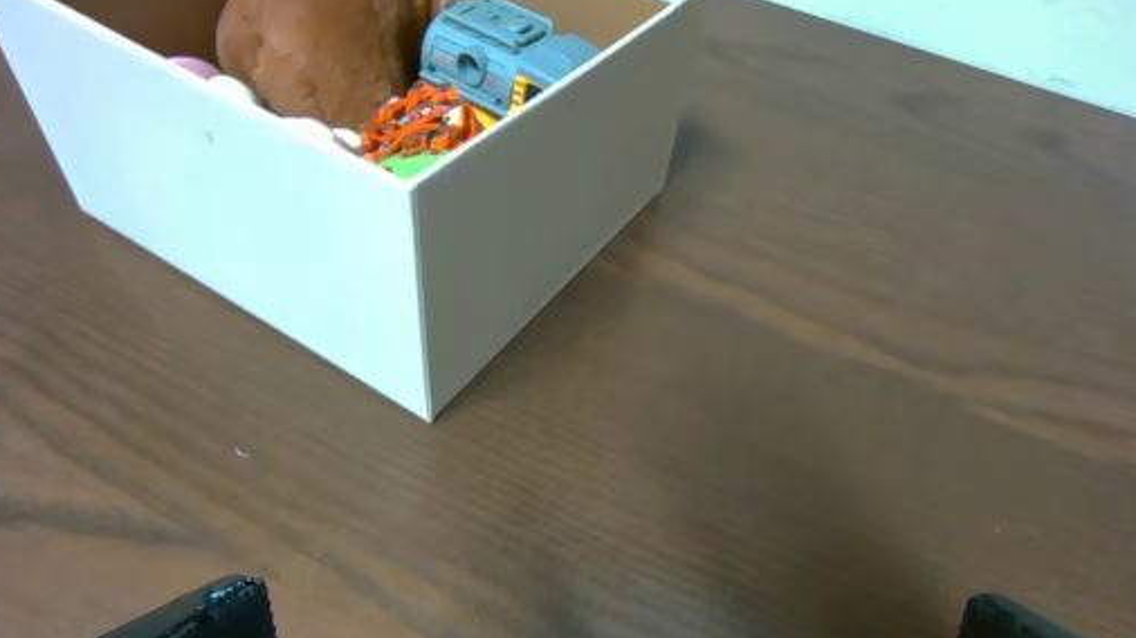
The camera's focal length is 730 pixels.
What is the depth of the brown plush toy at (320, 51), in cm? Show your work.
Physical span ~ 8.2 cm
Opposite edges: (218, 51), (418, 51)
Span in the image = 418 - 218 = 200 px
Depth = focal length * physical span / span in the image = 730 * 8.2 / 200 = 29.9 cm
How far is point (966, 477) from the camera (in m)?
0.282
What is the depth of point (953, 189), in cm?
41.7
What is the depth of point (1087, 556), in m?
0.266
